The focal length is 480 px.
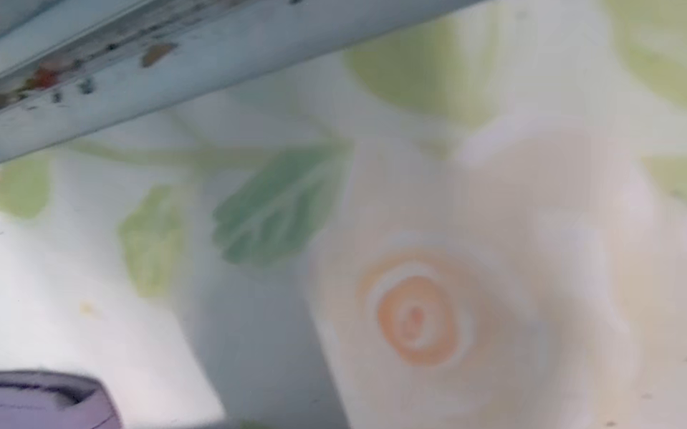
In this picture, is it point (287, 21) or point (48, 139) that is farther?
point (48, 139)

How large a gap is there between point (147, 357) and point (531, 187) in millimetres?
141

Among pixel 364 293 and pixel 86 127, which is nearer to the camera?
pixel 364 293

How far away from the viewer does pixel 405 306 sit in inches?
4.58

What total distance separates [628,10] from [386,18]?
0.153ft

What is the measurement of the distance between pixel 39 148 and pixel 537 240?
147mm

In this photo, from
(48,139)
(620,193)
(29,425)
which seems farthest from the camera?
(29,425)

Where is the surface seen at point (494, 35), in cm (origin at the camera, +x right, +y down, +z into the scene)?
(2.6, -2.8, 8.9)

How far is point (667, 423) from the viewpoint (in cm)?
10.0

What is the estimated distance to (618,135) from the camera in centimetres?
8.7

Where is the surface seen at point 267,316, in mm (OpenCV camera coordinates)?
(-22, 28, 137)

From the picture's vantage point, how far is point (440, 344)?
11.6 centimetres

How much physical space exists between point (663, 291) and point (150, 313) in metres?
0.143

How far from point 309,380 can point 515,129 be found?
0.283 ft

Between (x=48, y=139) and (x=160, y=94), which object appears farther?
(x=48, y=139)

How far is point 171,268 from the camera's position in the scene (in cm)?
14.6

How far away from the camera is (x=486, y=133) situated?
0.313 feet

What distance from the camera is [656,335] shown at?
0.096m

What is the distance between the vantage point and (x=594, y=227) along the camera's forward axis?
0.093 meters

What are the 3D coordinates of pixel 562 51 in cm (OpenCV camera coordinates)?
(3.6, -2.4, 8.6)

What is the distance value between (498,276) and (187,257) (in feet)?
0.287

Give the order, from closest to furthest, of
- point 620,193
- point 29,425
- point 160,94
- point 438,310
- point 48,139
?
1. point 620,193
2. point 438,310
3. point 160,94
4. point 48,139
5. point 29,425

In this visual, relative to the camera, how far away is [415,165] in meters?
0.103
